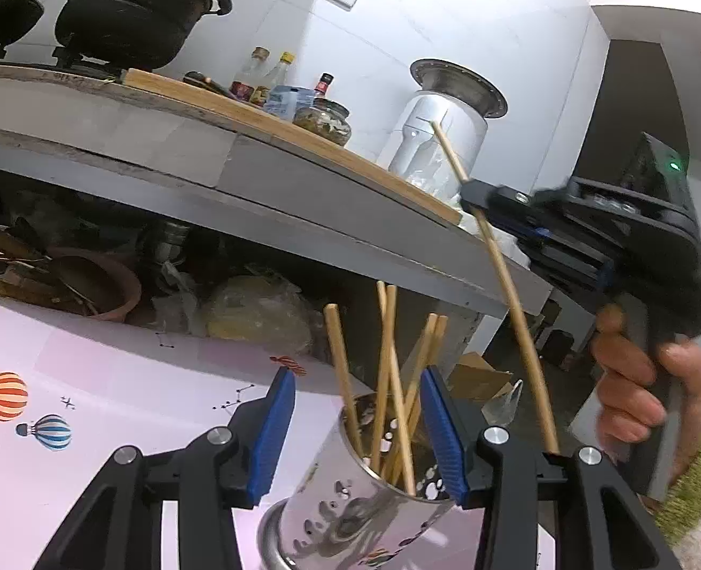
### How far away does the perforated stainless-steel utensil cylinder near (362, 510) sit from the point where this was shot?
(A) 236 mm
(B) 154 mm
B

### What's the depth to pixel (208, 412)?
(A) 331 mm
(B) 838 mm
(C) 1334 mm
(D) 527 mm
A

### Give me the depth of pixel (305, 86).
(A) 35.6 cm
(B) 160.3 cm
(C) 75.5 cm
C

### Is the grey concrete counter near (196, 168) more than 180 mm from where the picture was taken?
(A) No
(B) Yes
B

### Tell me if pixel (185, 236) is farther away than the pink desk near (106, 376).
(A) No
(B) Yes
B

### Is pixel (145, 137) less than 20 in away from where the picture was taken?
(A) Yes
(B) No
A

